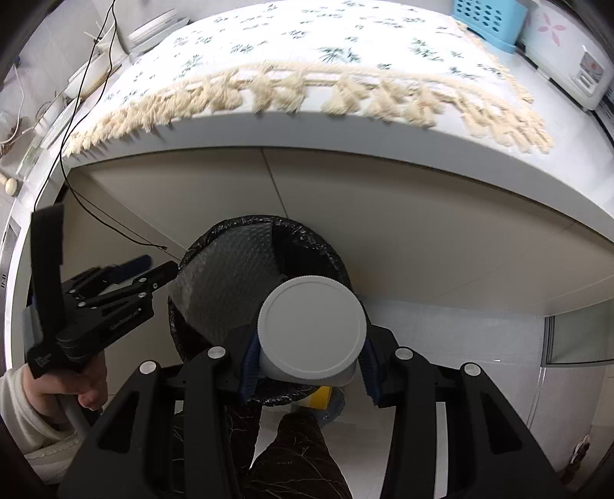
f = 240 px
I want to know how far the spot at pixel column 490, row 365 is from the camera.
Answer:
0.724 meters.
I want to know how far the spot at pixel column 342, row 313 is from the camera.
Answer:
0.076 meters.
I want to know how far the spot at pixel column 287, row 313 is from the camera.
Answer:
0.076 meters.
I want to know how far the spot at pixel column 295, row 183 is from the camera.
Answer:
0.253 meters.
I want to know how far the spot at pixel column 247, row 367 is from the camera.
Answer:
0.071 meters.
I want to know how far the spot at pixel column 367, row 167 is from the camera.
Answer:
0.201 meters.
